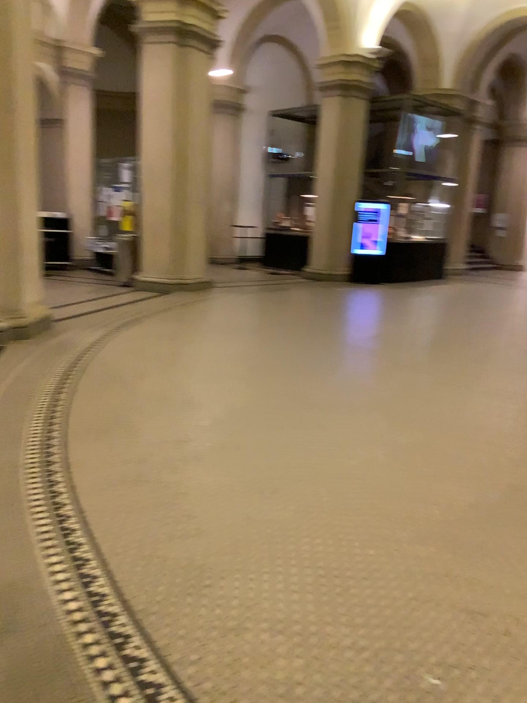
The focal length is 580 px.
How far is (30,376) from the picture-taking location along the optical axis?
4.57 m

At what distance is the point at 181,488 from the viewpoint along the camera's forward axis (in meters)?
2.95

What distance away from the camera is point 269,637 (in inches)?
76.8

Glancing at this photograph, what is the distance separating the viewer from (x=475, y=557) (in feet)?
8.10

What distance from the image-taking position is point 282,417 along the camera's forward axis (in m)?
4.07

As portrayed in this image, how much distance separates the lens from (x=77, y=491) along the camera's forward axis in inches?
111

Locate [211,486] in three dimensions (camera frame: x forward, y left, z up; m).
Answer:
(3.01, 0.26, -0.73)

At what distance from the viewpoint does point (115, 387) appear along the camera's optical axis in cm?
444

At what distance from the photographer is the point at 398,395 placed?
15.4ft

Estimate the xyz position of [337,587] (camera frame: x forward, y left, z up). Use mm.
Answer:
(2230, -288, -933)

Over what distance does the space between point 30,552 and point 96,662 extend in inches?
28.3

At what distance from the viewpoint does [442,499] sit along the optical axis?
2.97m

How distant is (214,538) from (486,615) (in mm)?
1110

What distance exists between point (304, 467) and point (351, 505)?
1.57 ft

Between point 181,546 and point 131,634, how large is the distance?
547 mm

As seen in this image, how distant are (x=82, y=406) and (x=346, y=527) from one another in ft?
7.00

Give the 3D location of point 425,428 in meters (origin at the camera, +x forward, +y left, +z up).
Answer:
(4.00, -1.12, -0.58)

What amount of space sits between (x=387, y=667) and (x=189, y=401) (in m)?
2.67
